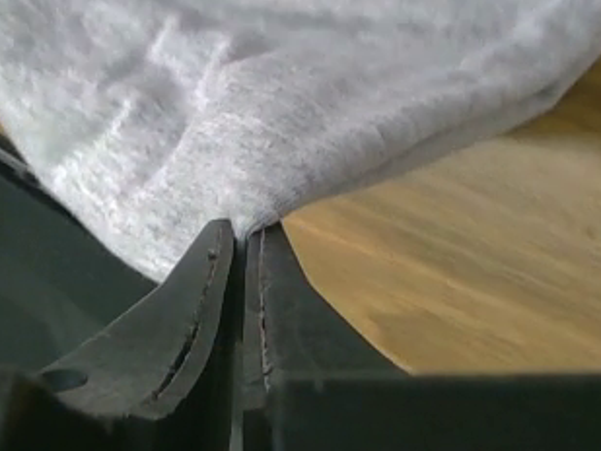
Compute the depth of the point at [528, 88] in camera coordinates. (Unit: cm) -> 19.7 centimeters
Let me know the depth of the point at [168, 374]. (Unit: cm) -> 7.8 centimeters
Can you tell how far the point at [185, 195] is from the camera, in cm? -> 15.8 centimeters
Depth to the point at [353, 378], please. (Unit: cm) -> 3.5 centimeters
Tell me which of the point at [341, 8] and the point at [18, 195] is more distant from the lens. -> The point at [18, 195]
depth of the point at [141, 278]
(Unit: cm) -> 33.5 centimeters
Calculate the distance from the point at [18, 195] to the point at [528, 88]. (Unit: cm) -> 27.2 centimeters
